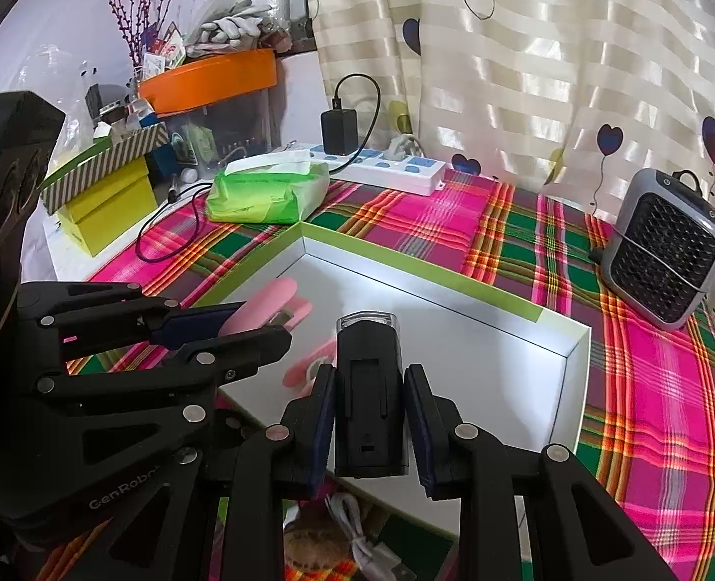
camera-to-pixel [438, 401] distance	9.3 cm
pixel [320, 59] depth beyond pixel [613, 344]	21.1 cm
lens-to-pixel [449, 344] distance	19.9 cm
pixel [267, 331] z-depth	12.8 cm
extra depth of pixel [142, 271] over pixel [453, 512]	16.4 cm
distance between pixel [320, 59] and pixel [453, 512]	57.4 cm
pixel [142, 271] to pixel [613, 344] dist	47.2 cm
